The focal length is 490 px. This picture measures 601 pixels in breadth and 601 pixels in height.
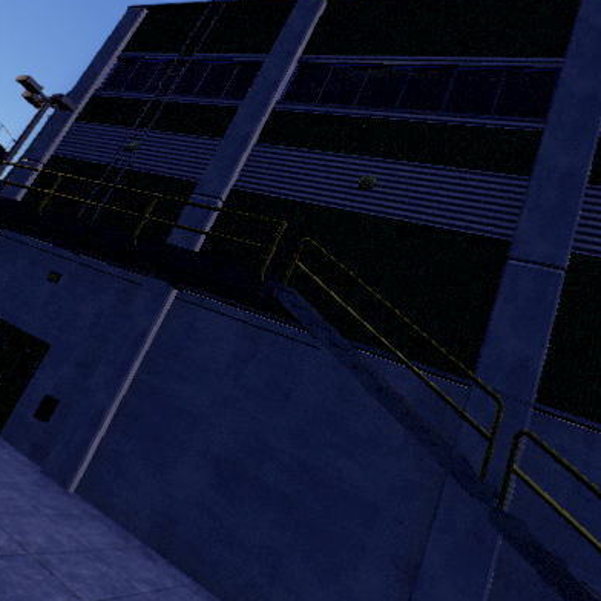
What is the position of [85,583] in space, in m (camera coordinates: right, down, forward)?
(-3.10, 3.98, 7.52)

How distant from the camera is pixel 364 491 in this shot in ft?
29.7

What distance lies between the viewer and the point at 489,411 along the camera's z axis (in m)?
8.57

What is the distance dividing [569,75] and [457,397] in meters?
7.31

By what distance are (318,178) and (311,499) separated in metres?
7.02

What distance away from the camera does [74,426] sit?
37.6 feet

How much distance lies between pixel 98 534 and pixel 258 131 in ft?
32.7

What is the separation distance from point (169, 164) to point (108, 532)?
9356 mm

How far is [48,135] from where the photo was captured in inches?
650

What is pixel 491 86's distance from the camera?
1123 centimetres

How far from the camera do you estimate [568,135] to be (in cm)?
978

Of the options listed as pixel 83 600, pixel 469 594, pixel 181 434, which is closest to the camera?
pixel 83 600

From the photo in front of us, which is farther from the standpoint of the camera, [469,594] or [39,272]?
[39,272]

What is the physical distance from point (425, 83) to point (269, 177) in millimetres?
4629

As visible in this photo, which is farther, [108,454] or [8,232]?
[8,232]

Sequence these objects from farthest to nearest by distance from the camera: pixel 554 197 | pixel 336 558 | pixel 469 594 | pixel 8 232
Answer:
pixel 8 232, pixel 554 197, pixel 336 558, pixel 469 594

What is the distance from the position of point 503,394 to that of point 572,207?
3.80 m

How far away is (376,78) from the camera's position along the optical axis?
41.2 ft

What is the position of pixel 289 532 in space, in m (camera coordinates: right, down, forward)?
(-0.22, 4.01, 9.24)

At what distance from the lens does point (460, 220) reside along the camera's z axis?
10.2 metres

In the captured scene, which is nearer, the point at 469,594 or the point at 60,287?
the point at 469,594

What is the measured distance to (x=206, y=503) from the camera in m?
9.96

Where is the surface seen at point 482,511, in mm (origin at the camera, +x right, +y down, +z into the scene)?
(2780, 3173, 8144)
